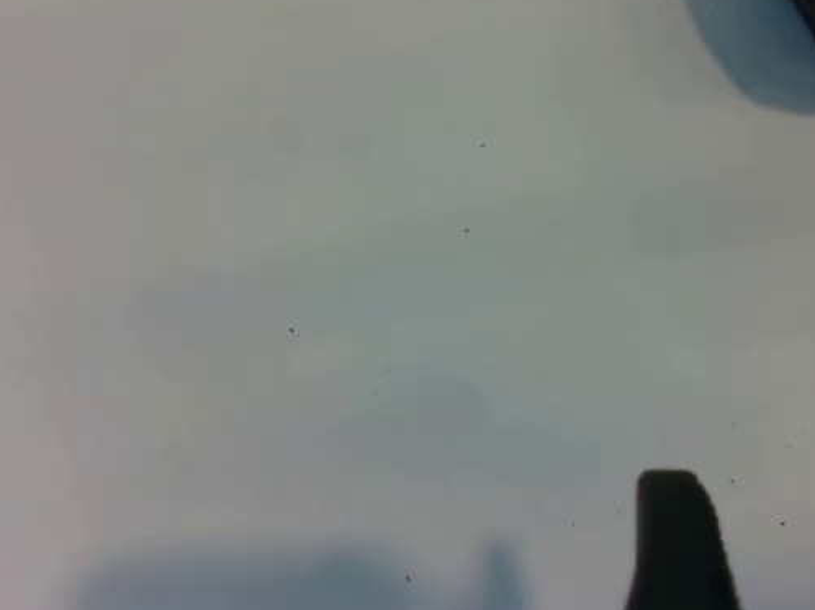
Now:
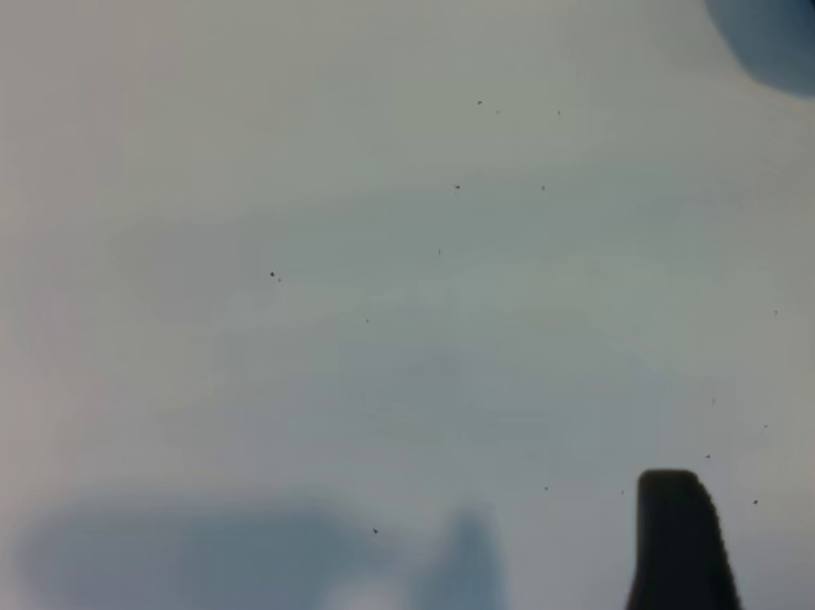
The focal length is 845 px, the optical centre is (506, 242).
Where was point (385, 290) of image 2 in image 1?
[402, 334]
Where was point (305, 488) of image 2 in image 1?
[335, 536]
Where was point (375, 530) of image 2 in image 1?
[407, 574]
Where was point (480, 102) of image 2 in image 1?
[483, 142]
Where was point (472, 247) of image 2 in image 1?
[484, 287]
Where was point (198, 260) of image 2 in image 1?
[219, 318]
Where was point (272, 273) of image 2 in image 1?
[291, 326]
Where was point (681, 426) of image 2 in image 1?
[702, 450]
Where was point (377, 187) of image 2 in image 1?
[388, 233]
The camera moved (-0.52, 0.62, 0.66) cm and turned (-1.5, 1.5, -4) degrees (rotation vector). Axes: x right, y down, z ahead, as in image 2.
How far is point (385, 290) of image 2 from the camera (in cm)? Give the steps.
Match in image 1: (402, 334)
Lens distortion: small
With the camera's turn undone = (402, 334) rotated by (1.5, -1.5, 4) degrees = (374, 304)
Disparity in y = 304 - 290 = 14 px
Pixels from centre = 304 - 242 = 62 px
Depth = (focal length * move down - pixels from centre * move ahead) / disparity = (845 * 0.62 - 62 * 0.66) / 14 = (523.9 - 40.92) / 14 = 482.98 / 14 = 34.5 cm
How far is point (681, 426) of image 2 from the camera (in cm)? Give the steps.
Match in image 1: (702, 450)
Lens distortion: small
With the camera's turn undone = (702, 450) rotated by (1.5, -1.5, 4) degrees = (664, 438)
Disparity in x = 664 - 681 = -17 px
Pixels from centre = 664 - 506 = 158 px
Depth = (focal length * move right - pixels from centre * move ahead) / disparity = (845 * (-0.52) - 158 * 0.66) / (-17) = (-439.4 - 104.28) / (-17) = -543.68 / (-17) = 32.0 cm
